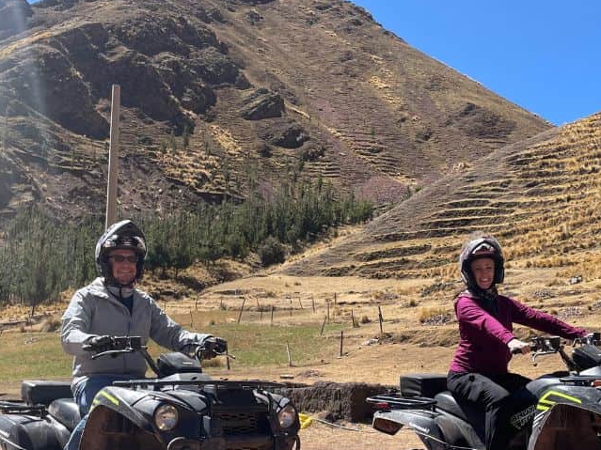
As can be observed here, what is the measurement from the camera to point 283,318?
4974 cm

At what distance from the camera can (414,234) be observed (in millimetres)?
75869

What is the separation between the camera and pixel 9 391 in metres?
25.4

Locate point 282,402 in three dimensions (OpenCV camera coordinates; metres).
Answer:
(-0.13, 1.28, 6.25)

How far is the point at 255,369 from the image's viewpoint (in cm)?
2829

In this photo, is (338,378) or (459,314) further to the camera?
(338,378)

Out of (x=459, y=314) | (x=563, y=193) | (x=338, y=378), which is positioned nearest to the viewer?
(x=459, y=314)

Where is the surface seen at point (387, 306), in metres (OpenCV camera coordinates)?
(5.05, 4.73, 50.07)

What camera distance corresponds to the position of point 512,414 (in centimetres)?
655

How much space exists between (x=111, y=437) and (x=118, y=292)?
47.0 inches

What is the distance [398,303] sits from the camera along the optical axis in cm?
5138

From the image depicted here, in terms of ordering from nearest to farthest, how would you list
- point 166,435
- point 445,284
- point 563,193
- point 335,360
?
point 166,435 < point 335,360 < point 445,284 < point 563,193

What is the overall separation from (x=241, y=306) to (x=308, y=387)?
39.4 metres

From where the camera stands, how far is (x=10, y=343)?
49.9 meters

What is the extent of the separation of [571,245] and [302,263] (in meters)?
27.7

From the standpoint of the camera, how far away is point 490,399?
6.58 m

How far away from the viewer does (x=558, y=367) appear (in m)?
22.9

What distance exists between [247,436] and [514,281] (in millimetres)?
45527

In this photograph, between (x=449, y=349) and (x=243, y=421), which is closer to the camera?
(x=243, y=421)

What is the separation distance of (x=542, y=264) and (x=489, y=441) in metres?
49.7

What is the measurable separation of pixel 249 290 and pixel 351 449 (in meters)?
53.0

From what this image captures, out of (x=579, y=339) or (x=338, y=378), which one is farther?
(x=338, y=378)

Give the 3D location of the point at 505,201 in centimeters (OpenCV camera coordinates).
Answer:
(1838, -214, 7719)
